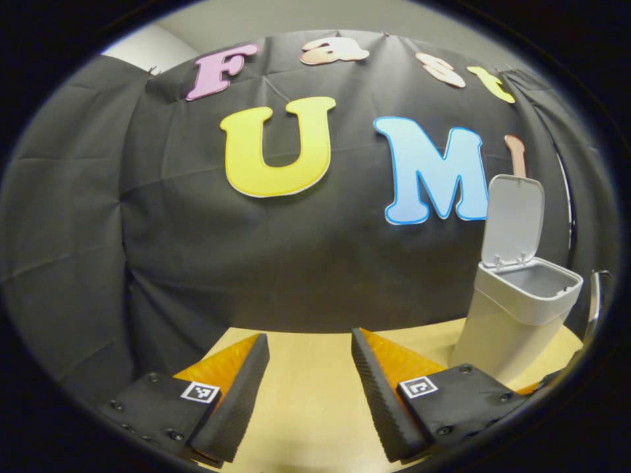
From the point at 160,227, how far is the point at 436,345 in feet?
3.22

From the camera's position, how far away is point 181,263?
58.4 centimetres

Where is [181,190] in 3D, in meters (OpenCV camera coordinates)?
(-0.423, -0.169, 0.554)

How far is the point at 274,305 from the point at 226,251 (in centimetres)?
23.1

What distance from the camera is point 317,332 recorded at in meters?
0.60

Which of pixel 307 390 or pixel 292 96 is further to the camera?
pixel 292 96

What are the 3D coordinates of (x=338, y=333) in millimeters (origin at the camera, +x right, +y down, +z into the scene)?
(78, 354, 609)

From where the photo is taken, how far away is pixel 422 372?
2.92 inches

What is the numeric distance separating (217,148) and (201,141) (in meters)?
0.08

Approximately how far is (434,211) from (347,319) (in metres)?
0.44

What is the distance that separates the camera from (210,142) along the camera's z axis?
1.763ft

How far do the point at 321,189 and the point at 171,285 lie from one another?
627 millimetres

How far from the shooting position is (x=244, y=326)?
0.62 m

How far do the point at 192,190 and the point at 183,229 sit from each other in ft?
0.47

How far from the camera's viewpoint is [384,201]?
0.52 m

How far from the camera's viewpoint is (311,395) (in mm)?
346

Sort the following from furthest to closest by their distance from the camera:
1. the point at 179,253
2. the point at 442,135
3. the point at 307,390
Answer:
the point at 179,253, the point at 442,135, the point at 307,390

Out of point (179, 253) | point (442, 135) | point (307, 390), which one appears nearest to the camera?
point (307, 390)

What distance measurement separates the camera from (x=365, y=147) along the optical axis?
0.51 meters

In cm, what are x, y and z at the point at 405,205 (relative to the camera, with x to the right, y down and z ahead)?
(23.5, -9.4, 51.1)

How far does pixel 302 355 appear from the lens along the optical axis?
50.7 centimetres

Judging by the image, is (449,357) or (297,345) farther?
(297,345)
